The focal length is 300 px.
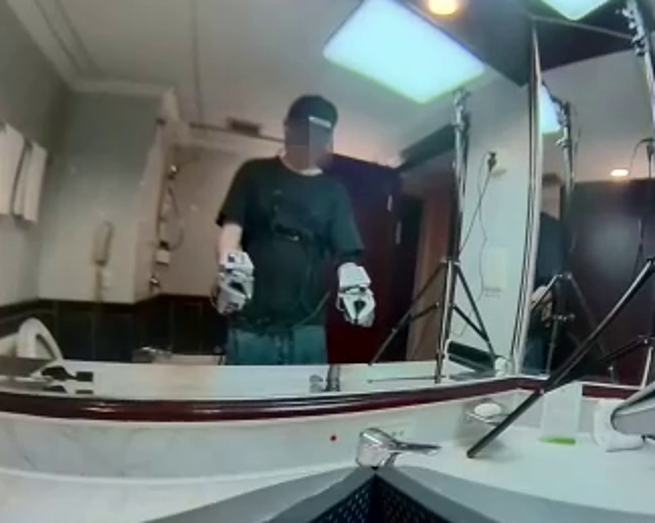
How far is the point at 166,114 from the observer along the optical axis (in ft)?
5.512

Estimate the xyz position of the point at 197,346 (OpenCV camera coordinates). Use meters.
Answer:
(-0.928, 0.571, 2.027)

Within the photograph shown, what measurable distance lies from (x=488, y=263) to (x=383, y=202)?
1165 millimetres

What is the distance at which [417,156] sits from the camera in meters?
1.994

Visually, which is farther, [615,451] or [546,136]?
[546,136]

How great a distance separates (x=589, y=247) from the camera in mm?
751

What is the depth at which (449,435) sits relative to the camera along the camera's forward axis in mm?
524

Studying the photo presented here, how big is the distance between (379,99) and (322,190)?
3.042ft

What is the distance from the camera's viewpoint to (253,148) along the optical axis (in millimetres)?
2184

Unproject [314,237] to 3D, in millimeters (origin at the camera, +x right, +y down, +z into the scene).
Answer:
(-49, -89, 1123)

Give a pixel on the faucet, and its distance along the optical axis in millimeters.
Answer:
(375, 449), 352 millimeters

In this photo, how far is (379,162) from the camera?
2.046 metres

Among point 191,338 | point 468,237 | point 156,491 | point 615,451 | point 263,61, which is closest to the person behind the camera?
point 156,491

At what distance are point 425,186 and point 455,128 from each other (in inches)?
47.02

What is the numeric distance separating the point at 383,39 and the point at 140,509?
1120mm

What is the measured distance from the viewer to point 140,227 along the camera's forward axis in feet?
5.297

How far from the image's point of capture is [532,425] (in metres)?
0.557

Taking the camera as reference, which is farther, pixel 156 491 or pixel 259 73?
pixel 259 73
